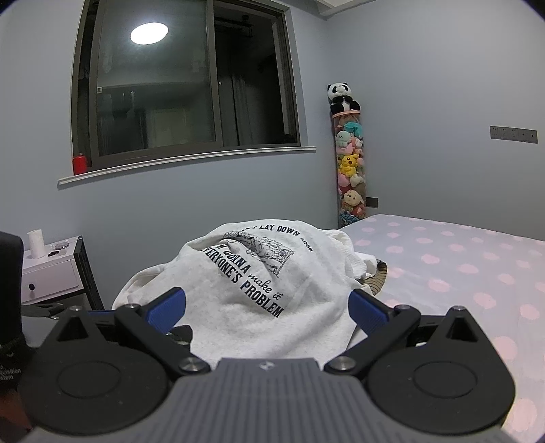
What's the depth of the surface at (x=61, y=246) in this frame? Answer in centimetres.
76.9
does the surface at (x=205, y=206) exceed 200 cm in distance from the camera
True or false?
false
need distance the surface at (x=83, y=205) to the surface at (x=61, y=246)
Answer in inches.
14.1
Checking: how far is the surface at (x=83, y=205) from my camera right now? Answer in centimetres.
104.9
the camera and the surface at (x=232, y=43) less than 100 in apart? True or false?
true
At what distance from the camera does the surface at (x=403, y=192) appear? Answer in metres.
2.037
